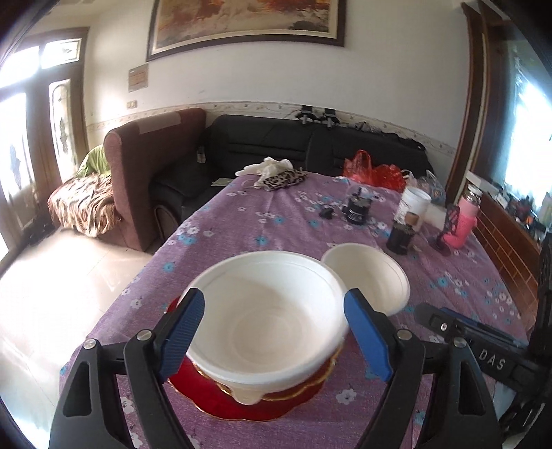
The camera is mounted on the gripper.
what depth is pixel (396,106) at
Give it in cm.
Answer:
131.8 centimetres
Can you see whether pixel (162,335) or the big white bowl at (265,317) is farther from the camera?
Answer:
the big white bowl at (265,317)
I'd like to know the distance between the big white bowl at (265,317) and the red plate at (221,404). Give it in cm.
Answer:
11.9 centimetres
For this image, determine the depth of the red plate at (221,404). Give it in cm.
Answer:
17.2 centimetres
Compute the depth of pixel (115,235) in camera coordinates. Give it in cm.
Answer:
131.2 centimetres
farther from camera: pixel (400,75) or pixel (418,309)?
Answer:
pixel (400,75)
